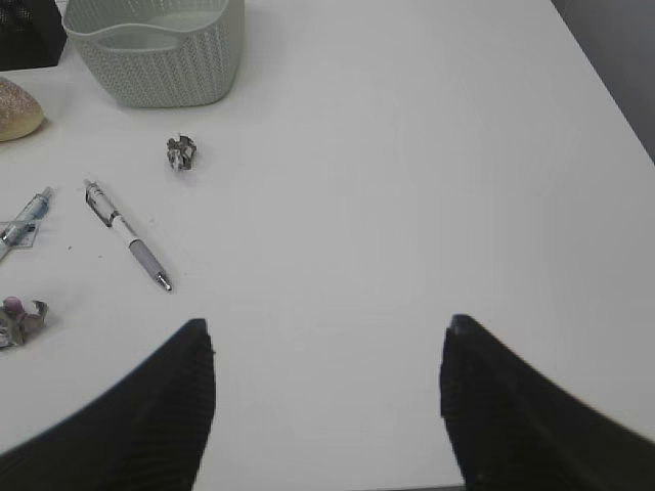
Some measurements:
in the photo, does the white-grey pen @ [98, 202] have to go down or up to get to the sage-green basket @ [158, 53]?
A) down
B) up
B
Does pushing the gripper 14 centimetres ahead make its fingertips undershoot the white-grey pen @ [98, 202]?
A) No
B) Yes
B
Hey, can you tell whether the gripper is left or right of the white-grey pen @ [98, 202] in this picture?
A) right
B) left
A
Along the horizontal axis, is the sage-green basket @ [158, 53] right of the end effector?
A) No
B) Yes
A
